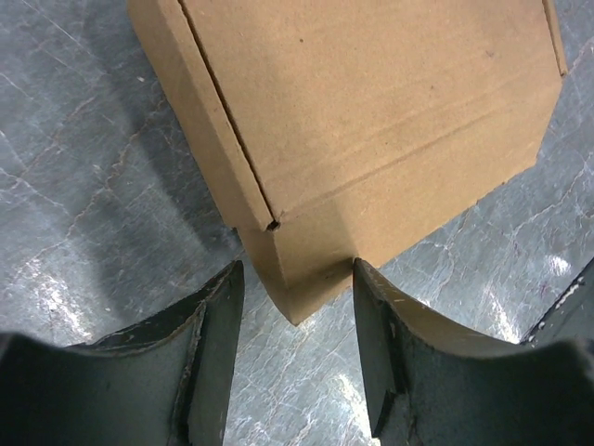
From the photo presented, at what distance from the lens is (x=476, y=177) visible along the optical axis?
0.557ft

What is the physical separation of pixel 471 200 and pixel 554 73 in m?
0.079

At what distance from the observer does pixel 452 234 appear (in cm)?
22.6

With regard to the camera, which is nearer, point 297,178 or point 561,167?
point 297,178

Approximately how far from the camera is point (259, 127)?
0.112 m

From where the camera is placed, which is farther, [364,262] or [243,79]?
[364,262]

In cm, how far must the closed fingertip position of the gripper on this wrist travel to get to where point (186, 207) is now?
5.4

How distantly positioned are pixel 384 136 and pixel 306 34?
4.4 cm

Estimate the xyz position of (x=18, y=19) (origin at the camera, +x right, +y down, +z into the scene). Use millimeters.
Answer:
(-100, -72, 127)

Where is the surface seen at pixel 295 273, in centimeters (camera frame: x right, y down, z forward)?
(-0.3, 1.8, 13.1)

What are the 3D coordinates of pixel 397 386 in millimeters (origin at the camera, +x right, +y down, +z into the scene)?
(20, 35, 78)

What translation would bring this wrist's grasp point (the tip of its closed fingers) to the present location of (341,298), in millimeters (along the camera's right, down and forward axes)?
(22, 20, 41)

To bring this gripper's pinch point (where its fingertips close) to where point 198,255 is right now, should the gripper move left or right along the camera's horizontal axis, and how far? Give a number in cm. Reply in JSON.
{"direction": "left", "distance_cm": 4.3}

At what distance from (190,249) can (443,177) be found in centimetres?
11.2

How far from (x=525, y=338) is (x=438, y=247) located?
0.113m

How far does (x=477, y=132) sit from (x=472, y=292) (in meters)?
0.119

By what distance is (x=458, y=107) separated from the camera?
0.150 m

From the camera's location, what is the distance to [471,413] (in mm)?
51

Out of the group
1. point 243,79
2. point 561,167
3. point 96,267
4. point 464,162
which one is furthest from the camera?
point 561,167

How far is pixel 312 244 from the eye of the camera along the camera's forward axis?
12.9 cm

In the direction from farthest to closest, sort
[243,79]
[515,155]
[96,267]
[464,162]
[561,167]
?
[561,167], [515,155], [464,162], [96,267], [243,79]

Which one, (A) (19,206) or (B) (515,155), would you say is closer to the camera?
(A) (19,206)

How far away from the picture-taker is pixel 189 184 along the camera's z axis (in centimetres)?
15.4

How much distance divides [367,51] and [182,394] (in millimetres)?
121

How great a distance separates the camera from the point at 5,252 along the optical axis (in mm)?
127

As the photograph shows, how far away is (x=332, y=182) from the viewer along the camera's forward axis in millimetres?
125

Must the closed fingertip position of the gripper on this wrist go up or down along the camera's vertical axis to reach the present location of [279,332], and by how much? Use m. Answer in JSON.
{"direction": "down", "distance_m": 0.032}
